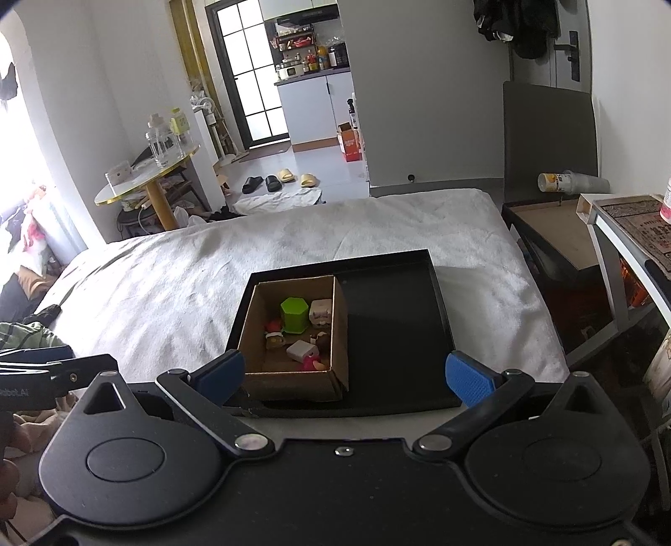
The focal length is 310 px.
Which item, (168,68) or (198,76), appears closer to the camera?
(168,68)

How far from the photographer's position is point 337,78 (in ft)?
8.251

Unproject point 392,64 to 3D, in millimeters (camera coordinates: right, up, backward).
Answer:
(269, 1170, -1418)

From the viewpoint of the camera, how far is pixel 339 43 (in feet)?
8.336

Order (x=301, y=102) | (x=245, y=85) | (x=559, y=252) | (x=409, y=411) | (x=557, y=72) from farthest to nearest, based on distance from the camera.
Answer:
1. (x=245, y=85)
2. (x=301, y=102)
3. (x=557, y=72)
4. (x=559, y=252)
5. (x=409, y=411)

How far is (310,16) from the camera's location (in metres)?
2.274

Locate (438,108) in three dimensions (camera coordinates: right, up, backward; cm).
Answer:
(54.5, 97.3, -156.1)

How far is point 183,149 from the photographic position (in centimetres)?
113.5

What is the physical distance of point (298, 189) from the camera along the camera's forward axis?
224.2 cm

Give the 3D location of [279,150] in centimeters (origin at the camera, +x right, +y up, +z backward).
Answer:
(-71.0, 140.7, -321.9)

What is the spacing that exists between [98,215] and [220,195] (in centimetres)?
97.5

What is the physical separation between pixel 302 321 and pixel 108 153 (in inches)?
80.26

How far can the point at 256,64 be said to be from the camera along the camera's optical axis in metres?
2.853

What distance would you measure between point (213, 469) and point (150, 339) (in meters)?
0.783

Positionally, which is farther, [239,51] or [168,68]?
[239,51]

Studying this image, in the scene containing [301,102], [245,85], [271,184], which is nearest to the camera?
[271,184]

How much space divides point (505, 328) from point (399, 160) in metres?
1.544

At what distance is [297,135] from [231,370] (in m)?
3.252

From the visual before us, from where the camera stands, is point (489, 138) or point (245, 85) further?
point (245, 85)

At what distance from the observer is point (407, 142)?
5.662 ft

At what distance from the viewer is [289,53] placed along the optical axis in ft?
8.784

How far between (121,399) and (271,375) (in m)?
0.376

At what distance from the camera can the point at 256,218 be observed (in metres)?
1.029
